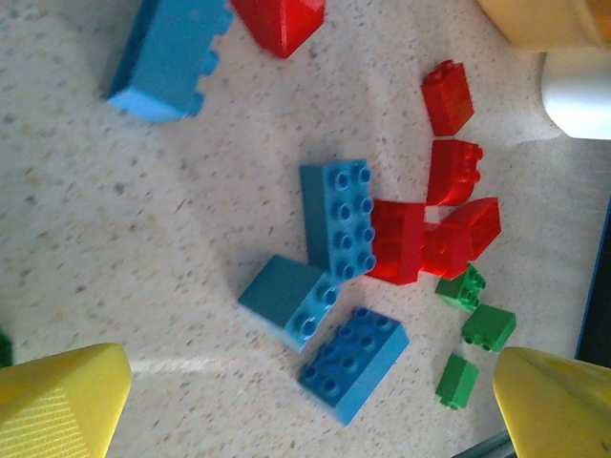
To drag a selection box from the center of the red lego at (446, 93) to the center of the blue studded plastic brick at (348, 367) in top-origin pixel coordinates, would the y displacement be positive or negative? positive
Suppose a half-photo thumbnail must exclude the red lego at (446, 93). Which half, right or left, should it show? left
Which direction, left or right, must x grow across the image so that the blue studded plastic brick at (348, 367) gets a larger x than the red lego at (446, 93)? left
